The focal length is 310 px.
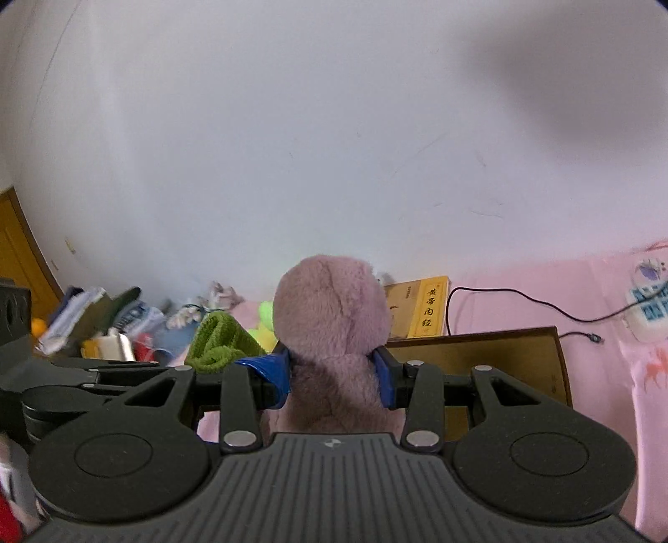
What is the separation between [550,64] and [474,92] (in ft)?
0.482

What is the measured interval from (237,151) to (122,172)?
47.3cm

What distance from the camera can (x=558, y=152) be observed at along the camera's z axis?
1.258 feet

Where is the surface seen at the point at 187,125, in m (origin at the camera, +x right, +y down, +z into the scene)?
(-0.337, -0.334, 0.597)

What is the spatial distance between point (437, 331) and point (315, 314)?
1.304ft

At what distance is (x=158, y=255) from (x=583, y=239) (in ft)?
3.698

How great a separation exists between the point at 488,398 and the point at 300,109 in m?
0.555

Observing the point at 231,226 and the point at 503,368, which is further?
the point at 231,226

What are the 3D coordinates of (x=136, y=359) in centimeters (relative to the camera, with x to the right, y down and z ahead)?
(-52.2, 22.9, 67.4)

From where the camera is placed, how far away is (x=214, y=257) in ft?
2.606

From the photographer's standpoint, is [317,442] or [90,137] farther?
[90,137]

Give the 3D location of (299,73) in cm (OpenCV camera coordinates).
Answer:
(-6.3, -35.0, 46.6)

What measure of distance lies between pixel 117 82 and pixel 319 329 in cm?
92.3

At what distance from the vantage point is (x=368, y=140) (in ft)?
1.639

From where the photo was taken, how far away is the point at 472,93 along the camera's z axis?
0.394 metres

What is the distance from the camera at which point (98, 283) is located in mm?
1238

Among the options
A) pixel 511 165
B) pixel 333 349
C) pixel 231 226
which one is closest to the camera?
pixel 333 349

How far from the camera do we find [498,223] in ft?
1.620

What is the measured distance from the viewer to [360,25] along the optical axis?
0.385 metres

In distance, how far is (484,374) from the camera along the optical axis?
0.081 m

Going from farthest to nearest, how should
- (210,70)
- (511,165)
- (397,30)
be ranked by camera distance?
(210,70)
(511,165)
(397,30)

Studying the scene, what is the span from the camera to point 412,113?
1.469ft

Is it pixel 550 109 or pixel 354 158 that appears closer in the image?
pixel 550 109
